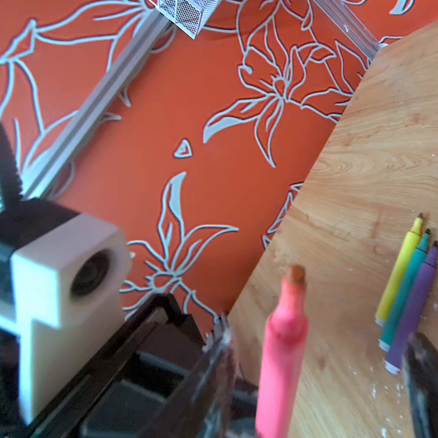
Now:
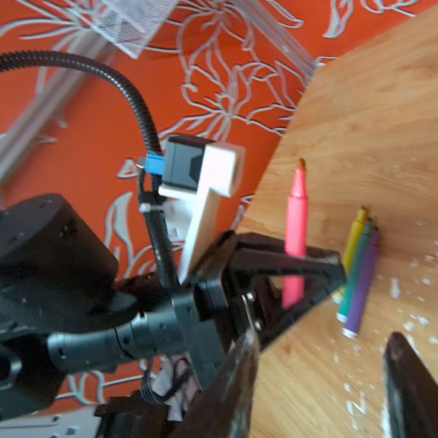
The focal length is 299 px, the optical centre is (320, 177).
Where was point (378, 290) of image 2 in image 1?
[431, 321]
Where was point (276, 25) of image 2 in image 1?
[338, 1]
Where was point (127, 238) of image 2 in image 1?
[180, 216]
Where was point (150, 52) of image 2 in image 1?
[209, 32]
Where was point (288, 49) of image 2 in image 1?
[349, 28]
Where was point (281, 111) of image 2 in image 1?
[338, 96]
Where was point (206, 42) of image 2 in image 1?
[264, 21]
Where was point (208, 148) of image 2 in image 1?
moved
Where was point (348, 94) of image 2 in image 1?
[413, 78]
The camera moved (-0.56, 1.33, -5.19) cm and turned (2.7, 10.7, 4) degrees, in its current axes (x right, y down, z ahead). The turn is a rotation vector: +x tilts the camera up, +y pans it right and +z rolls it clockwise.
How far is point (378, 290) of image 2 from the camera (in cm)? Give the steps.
Same point in image 1: (431, 321)
Lens distortion: small, but non-square pixels can throw off triangulation
Estimated depth ≈ 33.8 cm
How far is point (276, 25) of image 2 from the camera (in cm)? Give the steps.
Same point in image 1: (338, 1)
Lens distortion: small, but non-square pixels can throw off triangulation
Estimated depth ≈ 81.3 cm
